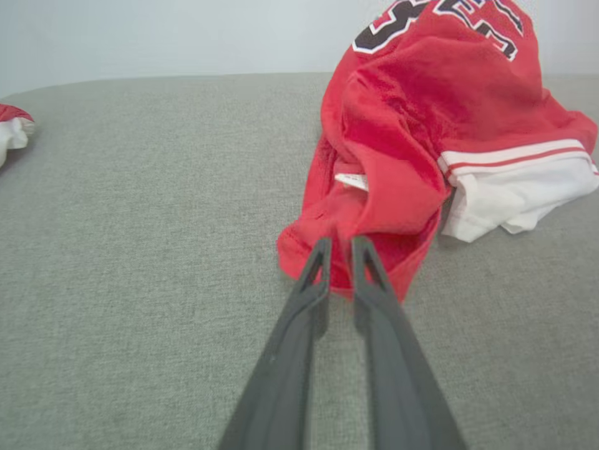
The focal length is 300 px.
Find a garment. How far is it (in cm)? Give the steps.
Location: (437, 124)
Opposite edges: (348, 48), (466, 242)
Apparent size = sqrt((466 - 348)**2 + (242 - 48)**2) = 227 px
Real size ~ 15.6 cm
Distance from the camera = focal length * real size / apparent size = 300 * 15.6 / 227 = 20.6 cm
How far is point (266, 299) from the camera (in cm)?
16.8
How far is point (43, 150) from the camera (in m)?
0.242
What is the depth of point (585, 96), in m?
0.368
